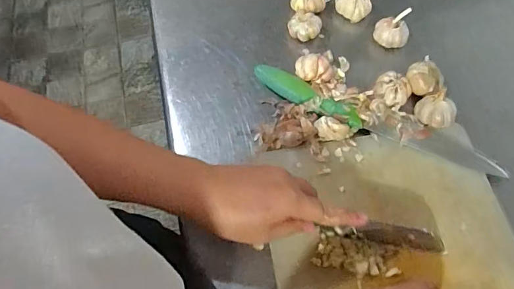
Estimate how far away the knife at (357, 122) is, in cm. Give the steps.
Edges: (253, 73), (508, 178)
True size across the view ≈ 32.1 cm
Size in pixels = √((508 − 253)² + (178 − 73)²) = 276 px
Focal length ≈ 400 px
Distance = focal length × true size / size in pixels = 400 × 32.1 / 276 = 46.5 cm
